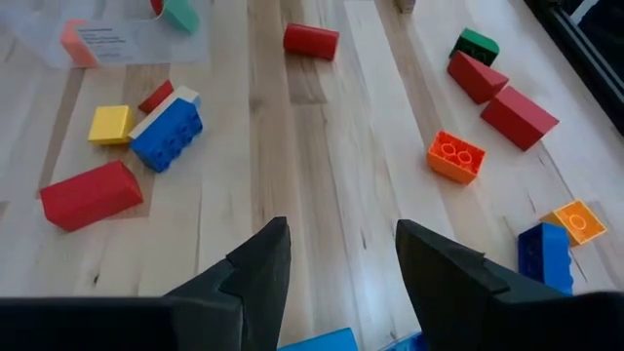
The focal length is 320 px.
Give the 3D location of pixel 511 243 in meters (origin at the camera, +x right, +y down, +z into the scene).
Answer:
(0.172, 0.059, 0.278)

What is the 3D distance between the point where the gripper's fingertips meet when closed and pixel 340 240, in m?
0.167

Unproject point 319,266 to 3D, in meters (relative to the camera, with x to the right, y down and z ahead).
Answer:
(0.002, 0.074, 0.260)

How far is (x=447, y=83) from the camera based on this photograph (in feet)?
1.220

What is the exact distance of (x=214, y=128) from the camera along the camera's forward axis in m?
0.321

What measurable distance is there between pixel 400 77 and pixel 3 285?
412 millimetres

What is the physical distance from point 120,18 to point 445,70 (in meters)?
0.409

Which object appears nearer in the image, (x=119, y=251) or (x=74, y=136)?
(x=119, y=251)

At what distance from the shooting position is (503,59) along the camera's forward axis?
40.0 cm

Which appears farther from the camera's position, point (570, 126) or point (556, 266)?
point (570, 126)

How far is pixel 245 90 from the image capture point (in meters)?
0.349

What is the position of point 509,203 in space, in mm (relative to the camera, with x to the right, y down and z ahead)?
(182, 25, 298)

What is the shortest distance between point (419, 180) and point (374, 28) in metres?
0.228

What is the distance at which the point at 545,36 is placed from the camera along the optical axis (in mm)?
428

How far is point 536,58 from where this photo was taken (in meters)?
0.405

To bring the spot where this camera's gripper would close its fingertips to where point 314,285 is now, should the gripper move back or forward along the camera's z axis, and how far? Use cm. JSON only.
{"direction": "forward", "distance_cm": 14.3}

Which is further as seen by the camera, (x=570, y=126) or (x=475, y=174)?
(x=570, y=126)

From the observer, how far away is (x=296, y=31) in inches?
14.37

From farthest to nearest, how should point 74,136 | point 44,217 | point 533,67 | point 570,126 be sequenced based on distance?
point 533,67, point 570,126, point 74,136, point 44,217

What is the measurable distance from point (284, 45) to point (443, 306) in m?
0.360

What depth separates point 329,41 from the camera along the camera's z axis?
362 millimetres

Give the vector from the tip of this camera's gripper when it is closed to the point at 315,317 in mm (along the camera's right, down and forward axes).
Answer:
(-12, 88, 131)

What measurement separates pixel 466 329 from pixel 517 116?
0.318 metres

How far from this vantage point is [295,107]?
0.341m

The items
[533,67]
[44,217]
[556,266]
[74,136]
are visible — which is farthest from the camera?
[533,67]

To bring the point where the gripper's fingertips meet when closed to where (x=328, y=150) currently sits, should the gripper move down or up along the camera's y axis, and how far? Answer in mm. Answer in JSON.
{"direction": "up", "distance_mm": 44}

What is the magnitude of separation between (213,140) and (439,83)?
263 millimetres
